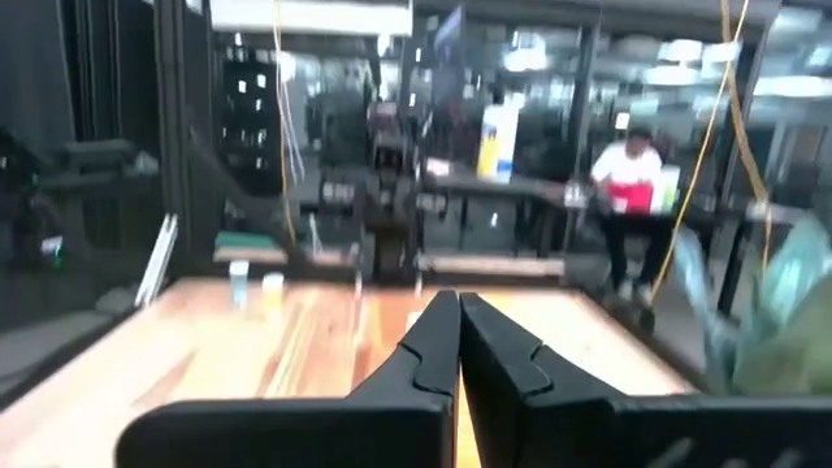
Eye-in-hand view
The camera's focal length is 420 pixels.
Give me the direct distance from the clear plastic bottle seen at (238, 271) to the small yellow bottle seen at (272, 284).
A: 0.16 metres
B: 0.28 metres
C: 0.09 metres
C: 0.09 metres
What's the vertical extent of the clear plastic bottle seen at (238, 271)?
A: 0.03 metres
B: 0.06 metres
B: 0.06 metres
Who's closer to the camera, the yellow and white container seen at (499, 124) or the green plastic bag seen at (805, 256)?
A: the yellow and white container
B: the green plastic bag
B: the green plastic bag
